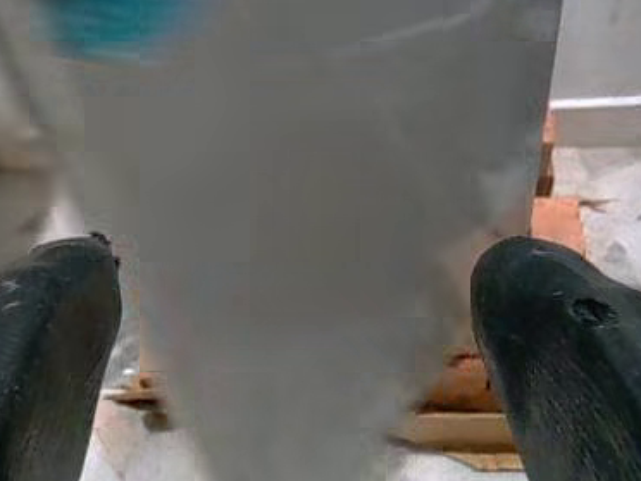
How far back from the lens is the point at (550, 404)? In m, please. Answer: 0.082 m.
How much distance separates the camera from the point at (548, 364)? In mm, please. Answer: 81 mm.
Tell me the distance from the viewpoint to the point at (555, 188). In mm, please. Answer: 1123 mm.
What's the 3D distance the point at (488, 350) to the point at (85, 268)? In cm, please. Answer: 5.5 cm.
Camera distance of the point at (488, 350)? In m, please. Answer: 0.098 m.
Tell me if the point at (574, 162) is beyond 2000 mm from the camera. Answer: Nope.
